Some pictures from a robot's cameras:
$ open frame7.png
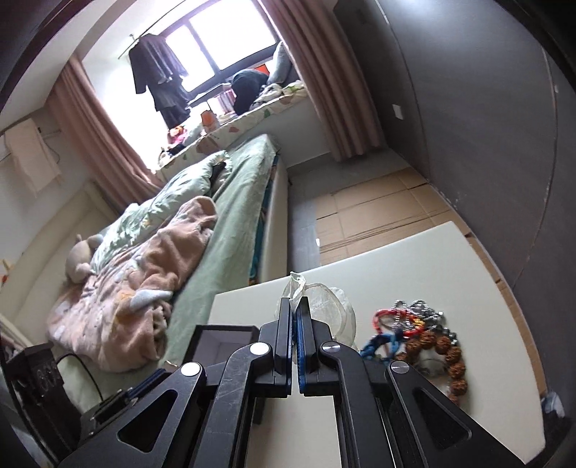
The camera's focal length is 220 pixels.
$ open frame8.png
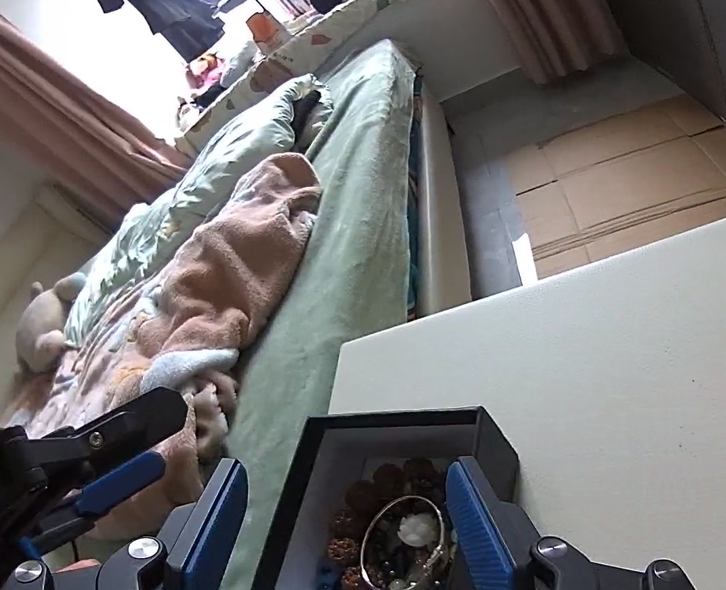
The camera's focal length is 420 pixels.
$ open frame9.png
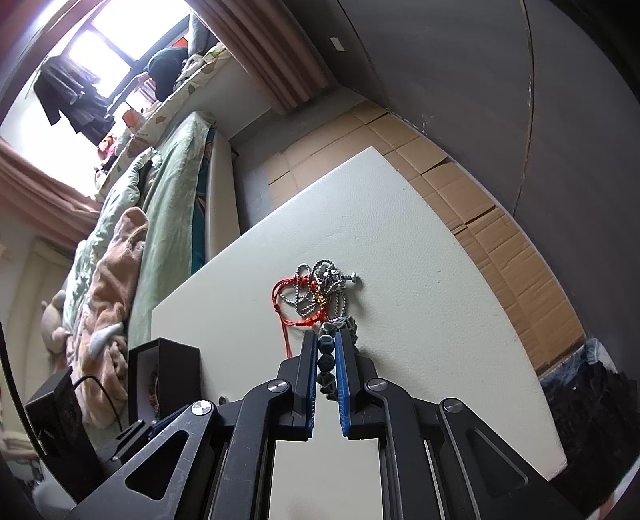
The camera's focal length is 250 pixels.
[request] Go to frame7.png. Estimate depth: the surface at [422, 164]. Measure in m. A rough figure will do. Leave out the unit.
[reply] 1.0
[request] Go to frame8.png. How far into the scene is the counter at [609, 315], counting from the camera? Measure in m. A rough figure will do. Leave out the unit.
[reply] 0.2
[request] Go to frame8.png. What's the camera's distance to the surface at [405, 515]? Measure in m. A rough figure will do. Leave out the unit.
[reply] 0.2
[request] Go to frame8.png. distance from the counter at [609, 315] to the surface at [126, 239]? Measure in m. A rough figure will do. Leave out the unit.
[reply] 1.4
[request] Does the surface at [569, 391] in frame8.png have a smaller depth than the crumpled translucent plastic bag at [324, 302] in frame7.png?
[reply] No
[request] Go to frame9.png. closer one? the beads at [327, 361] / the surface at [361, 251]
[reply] beads at [327, 361]
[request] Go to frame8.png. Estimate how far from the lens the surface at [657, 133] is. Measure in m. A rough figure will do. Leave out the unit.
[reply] 0.9
